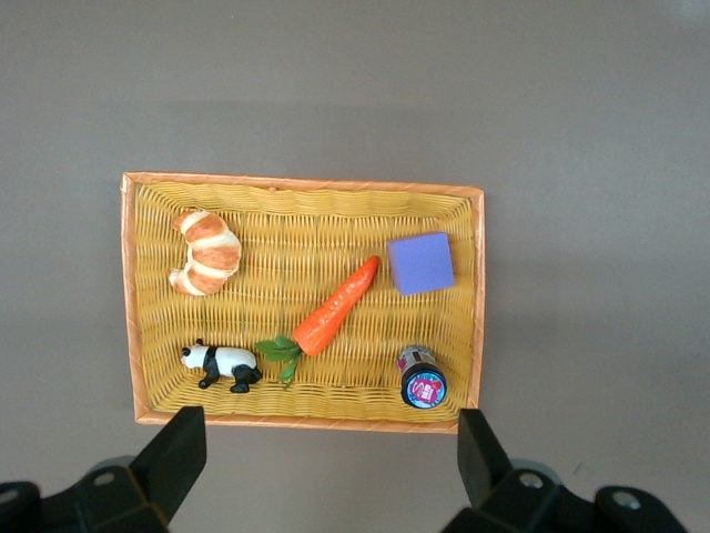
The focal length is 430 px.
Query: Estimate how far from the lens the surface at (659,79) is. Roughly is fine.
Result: Around 52 cm.
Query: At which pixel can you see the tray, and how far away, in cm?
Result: (300,182), 46 cm
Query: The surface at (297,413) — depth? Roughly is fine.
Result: Around 50 cm.
